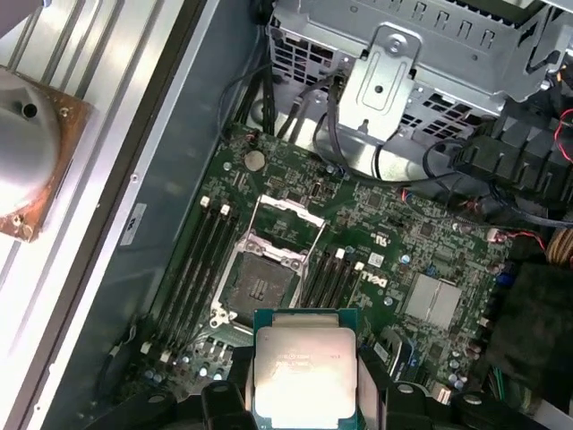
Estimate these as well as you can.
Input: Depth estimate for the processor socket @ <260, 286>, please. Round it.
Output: 34 cm
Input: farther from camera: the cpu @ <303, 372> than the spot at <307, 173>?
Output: No
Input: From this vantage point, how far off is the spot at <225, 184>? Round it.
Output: 35 cm
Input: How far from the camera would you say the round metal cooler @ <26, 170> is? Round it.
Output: 33 cm
